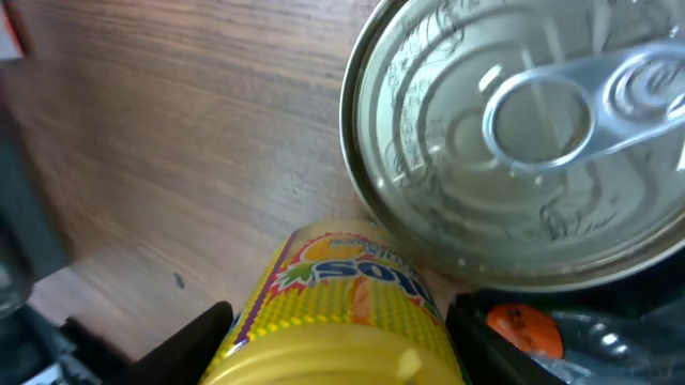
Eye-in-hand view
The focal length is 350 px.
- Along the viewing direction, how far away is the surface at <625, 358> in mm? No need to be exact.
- 89 mm
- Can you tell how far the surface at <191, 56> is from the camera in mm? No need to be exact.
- 151 mm
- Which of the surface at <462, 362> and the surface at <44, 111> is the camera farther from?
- The surface at <44, 111>
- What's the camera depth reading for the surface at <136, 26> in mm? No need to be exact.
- 160 mm
